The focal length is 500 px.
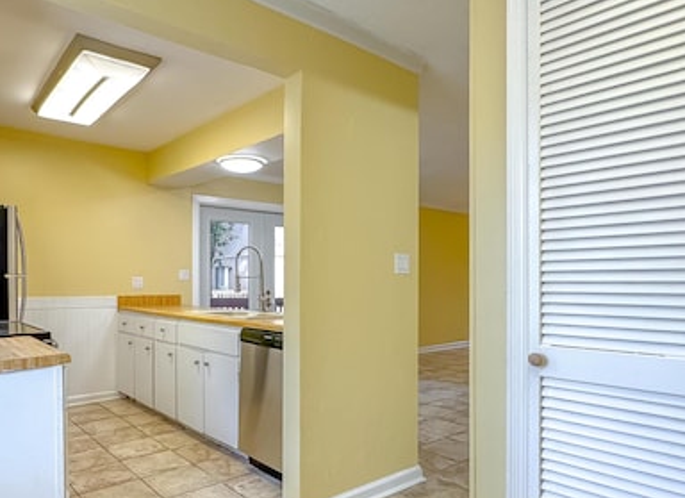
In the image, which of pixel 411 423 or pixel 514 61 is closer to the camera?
pixel 514 61

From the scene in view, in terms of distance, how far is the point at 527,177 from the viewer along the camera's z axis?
1.51 m

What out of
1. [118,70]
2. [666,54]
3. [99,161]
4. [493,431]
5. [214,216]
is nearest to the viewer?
[666,54]

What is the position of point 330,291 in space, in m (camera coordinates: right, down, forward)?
(-0.07, 0.21, 2.40)

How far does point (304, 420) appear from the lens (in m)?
2.26

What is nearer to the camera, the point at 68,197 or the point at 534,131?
the point at 534,131

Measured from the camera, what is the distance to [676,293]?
4.17 ft

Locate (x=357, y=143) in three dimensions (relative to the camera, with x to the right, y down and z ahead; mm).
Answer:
(55, -531, 2600)

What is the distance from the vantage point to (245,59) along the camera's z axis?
2.17m

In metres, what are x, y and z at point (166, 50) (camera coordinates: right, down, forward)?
(-0.94, -1.04, 2.57)

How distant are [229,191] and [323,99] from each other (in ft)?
9.15

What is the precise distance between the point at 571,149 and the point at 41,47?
251 centimetres

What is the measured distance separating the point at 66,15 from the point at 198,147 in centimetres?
171

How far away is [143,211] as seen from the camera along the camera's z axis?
4.49 metres

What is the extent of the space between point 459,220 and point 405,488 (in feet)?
20.6

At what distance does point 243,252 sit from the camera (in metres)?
5.25

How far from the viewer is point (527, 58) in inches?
59.6

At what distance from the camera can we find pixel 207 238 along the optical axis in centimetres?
500

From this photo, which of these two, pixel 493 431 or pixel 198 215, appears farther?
pixel 198 215

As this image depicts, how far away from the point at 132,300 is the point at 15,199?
1289 millimetres

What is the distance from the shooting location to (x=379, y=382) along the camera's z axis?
8.64 ft

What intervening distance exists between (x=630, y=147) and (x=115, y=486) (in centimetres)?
269

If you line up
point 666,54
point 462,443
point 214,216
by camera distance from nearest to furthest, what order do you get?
point 666,54
point 462,443
point 214,216
